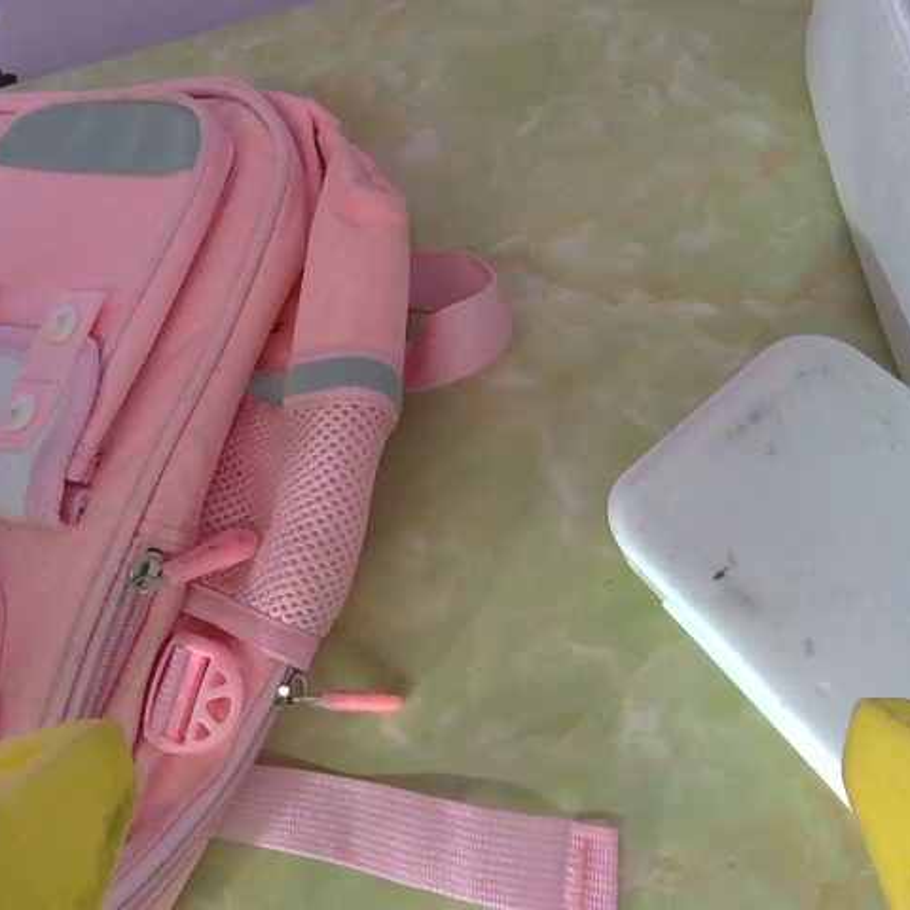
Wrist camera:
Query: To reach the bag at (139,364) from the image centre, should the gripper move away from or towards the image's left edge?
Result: Towards.
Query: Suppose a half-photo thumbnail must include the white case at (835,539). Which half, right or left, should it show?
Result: Right.
